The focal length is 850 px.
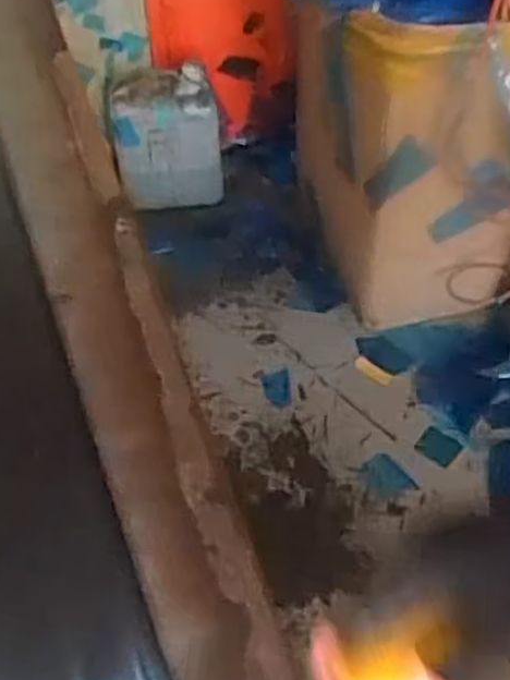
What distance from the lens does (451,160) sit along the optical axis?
1353 millimetres

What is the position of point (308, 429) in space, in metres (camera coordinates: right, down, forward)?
(0.094, 0.158, 1.471)

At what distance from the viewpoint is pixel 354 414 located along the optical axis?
4.909 feet

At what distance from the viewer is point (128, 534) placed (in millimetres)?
466

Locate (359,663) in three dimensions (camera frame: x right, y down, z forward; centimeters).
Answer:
(4.3, 13.6, 34.2)

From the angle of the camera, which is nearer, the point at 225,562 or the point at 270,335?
the point at 225,562

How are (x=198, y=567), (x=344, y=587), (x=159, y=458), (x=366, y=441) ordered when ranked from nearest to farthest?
(x=198, y=567)
(x=159, y=458)
(x=344, y=587)
(x=366, y=441)

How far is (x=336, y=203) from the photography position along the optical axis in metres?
1.580

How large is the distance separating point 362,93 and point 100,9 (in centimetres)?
58.1

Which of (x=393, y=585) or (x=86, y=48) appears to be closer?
(x=393, y=585)

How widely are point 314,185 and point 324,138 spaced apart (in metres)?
0.164

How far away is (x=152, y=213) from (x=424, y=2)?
679mm

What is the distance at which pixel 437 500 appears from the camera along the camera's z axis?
1.386m

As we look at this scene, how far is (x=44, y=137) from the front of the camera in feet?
2.265

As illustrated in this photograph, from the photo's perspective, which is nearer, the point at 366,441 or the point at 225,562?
the point at 225,562

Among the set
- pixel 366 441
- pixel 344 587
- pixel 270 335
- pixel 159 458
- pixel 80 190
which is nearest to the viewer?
pixel 159 458

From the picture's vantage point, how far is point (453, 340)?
1.568 m

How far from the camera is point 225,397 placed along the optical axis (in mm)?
1503

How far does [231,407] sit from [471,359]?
0.449 metres

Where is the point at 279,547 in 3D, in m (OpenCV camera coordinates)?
(0.038, 0.332, 1.330)

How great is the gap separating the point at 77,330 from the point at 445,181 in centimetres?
95.4

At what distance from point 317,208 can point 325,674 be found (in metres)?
1.413

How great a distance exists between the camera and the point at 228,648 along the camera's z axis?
418mm
